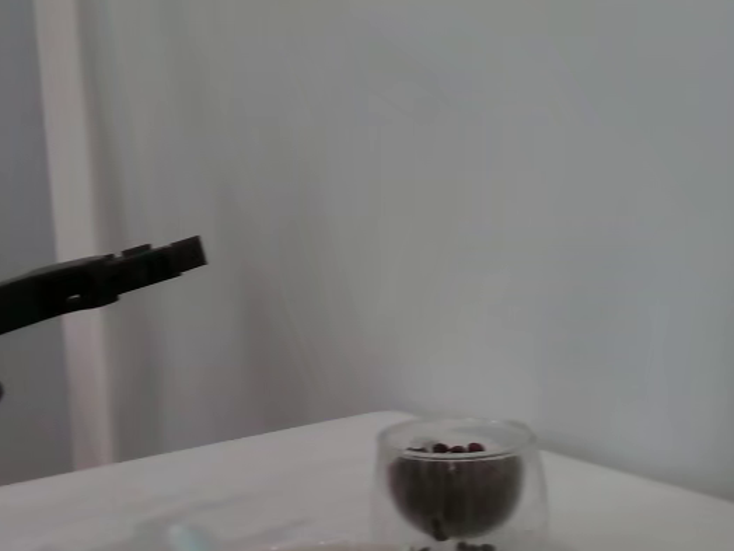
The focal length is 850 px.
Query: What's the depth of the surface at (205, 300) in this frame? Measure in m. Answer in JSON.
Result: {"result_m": 1.165}
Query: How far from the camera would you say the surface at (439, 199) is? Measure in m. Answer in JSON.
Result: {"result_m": 0.745}
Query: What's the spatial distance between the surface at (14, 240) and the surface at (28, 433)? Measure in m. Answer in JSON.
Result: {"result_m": 0.356}
